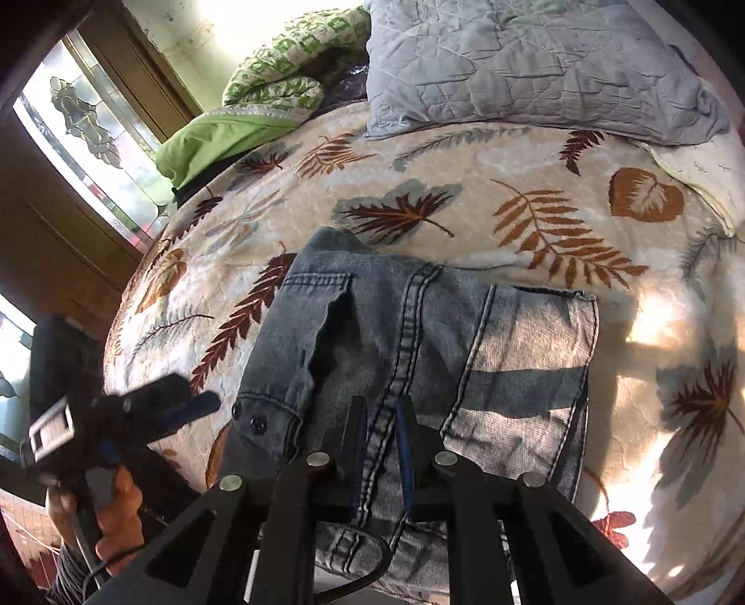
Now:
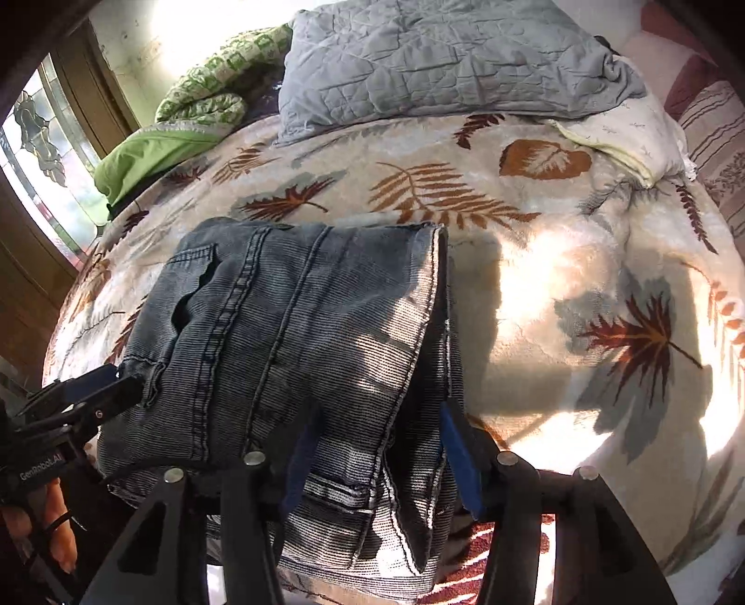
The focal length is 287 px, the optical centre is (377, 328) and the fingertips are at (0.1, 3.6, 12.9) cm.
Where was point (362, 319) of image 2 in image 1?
[532, 397]
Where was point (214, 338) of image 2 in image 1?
[386, 409]
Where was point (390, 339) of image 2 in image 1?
[551, 416]
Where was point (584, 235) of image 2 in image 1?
[686, 307]
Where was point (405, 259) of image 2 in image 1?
[567, 332]
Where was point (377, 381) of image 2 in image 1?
[537, 453]
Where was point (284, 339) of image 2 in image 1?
[458, 413]
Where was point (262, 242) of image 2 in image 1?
[422, 297]
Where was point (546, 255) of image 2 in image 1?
[654, 320]
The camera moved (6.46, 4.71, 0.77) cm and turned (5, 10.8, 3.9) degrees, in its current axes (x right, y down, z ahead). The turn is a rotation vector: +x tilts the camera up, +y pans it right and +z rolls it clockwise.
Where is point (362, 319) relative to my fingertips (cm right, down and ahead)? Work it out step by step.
In image 1: (532, 397)
Lens distortion: too large to triangulate
Depth by eye: about 13.5 cm
Right of the camera = (x - centre x) * depth / focal length = (362 - 377) * 13.5 / 287 = -0.7 cm
Down from the camera = (y - centre y) * depth / focal length = (319 - 328) * 13.5 / 287 = -0.4 cm
From the fingertips = (right, down, depth) - fingertips = (-0.7, -0.4, 13.5) - (0.1, 3.6, 12.9) = (-0.8, -4.0, 0.6) cm
Between the fingers? no
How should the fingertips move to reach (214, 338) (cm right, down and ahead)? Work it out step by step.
In image 1: (386, 409)
Lens distortion: too large to triangulate
Depth by eye: about 13.3 cm
Right of the camera: about -8.5 cm
Down from the camera: about 0.5 cm
From the fingertips = (right, down, depth) - fingertips = (-8.5, 0.5, 13.3) - (0.1, 3.6, 12.9) = (-8.6, -3.1, 0.4) cm
Between the fingers? no
